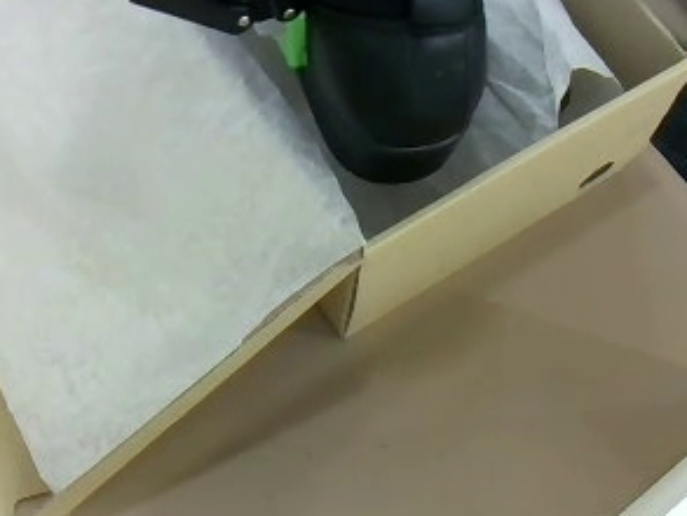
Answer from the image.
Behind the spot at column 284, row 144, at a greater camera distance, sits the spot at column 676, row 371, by 0.100m.
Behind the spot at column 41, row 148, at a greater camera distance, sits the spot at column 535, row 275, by 0.064m.
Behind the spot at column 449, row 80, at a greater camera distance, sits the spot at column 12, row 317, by 0.117m.
